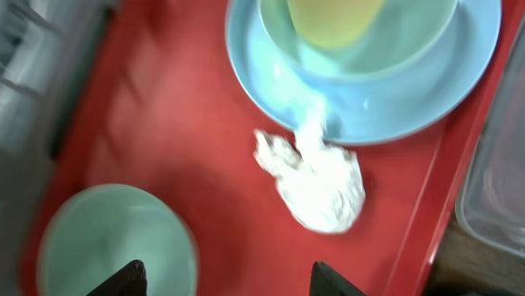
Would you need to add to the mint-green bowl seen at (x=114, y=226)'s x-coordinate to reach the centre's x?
yes
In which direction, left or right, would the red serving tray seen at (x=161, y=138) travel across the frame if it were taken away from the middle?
left
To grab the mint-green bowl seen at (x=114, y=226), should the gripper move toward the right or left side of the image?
left
